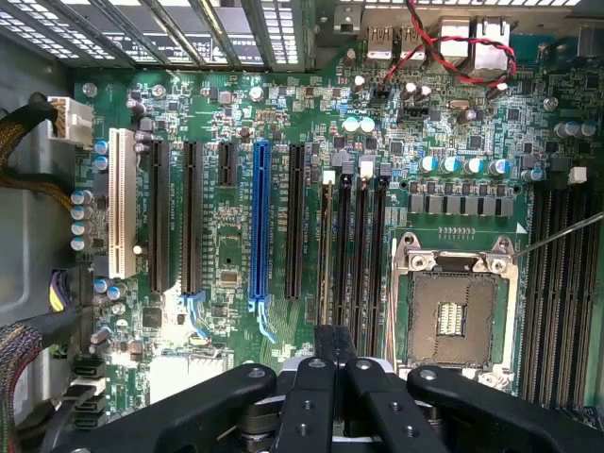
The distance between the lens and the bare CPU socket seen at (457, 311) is 220mm.
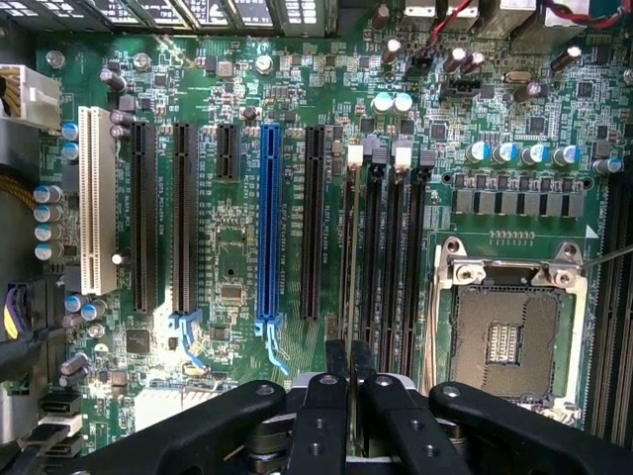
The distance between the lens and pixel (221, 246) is 189mm.
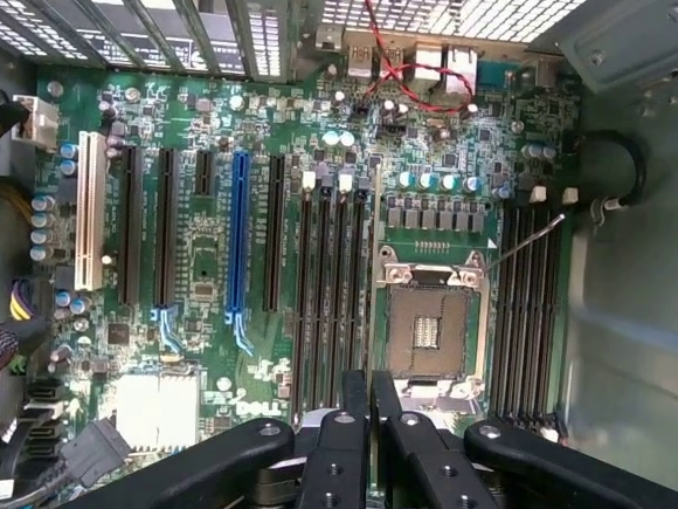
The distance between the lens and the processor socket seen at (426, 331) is 282mm.
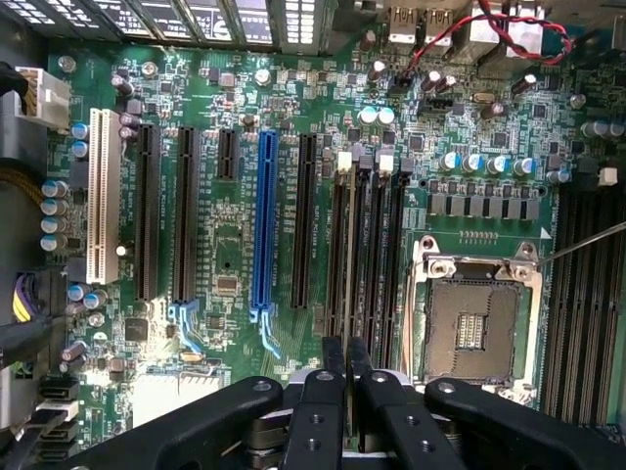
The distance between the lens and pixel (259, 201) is 193mm.
